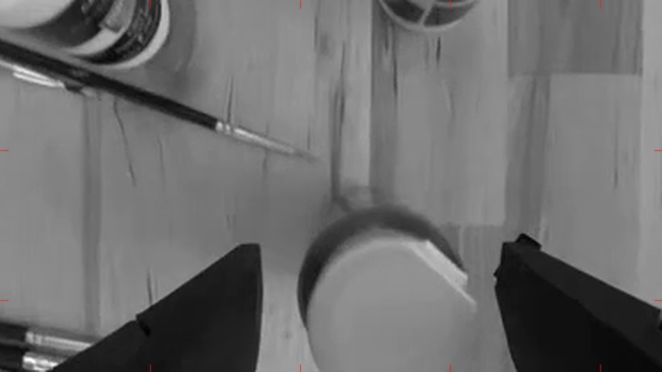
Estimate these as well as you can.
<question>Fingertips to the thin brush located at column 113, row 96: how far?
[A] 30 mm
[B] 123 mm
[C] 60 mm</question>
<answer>[B]</answer>
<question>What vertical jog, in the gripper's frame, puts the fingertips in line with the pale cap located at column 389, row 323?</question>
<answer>down by 6 mm</answer>
